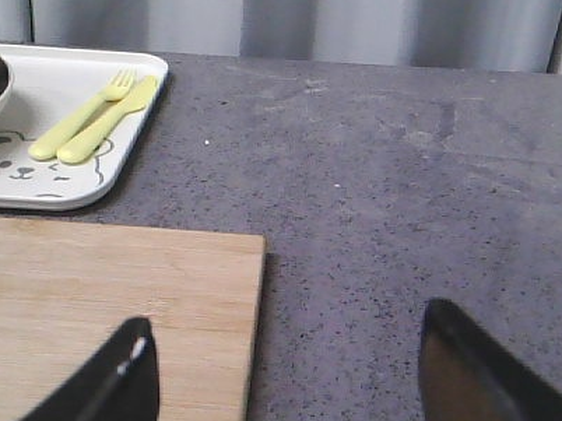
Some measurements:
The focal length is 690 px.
Estimate the camera's range to the spot at [91, 274].
Answer:
Approx. 387 mm.
Find the distance between the spot at [195, 393] and the camera.
Answer:
Approx. 322 mm.
What's the range from the camera to the spot at [69, 132]?
Answer:
Approx. 537 mm.
What's the extra depth of the spot at [287, 104] beyond the spot at [281, 374]?
Answer:
Approx. 270 mm.
Please tell me whether the spot at [97, 273] or the spot at [151, 91] is farther from the camera.
Answer:
The spot at [151, 91].
